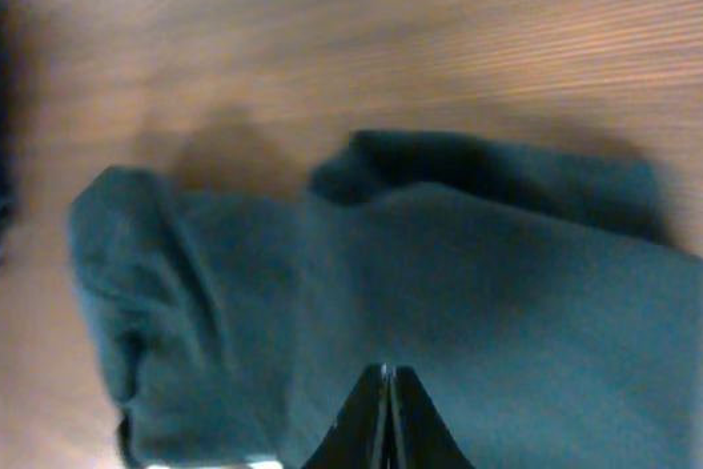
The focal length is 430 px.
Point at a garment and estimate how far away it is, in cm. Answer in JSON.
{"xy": [466, 260], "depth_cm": 17.7}
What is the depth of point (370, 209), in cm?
19.4
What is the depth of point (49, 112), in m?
0.387
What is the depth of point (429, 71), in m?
0.209
